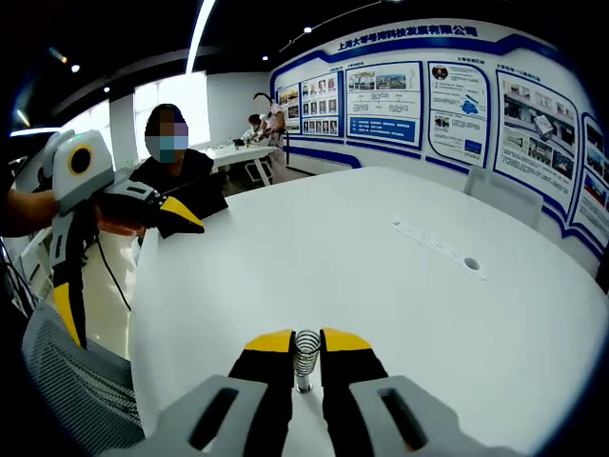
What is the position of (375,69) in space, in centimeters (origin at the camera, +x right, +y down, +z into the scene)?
(82.7, -205.1, 172.8)

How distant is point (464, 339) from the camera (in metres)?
0.182

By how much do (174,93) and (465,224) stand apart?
4968 millimetres

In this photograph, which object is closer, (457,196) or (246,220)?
(246,220)

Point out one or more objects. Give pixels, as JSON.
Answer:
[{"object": "spring", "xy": [306, 355]}, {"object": "person", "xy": [172, 162]}]

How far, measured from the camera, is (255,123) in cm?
283.5

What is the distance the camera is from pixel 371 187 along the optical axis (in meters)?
0.716

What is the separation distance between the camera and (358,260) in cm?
34.8

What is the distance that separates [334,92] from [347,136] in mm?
754

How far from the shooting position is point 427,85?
4.426ft

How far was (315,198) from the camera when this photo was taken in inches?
23.98

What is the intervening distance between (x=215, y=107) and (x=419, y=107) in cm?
397.1

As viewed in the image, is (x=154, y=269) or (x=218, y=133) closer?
(x=154, y=269)

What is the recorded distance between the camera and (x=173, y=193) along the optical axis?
40.8 cm

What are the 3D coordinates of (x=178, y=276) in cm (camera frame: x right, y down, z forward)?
(-24.2, 7.7, 31.3)

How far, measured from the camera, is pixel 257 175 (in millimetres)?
2271

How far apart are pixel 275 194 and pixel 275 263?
1.202 feet

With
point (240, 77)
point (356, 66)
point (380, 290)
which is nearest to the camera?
point (380, 290)
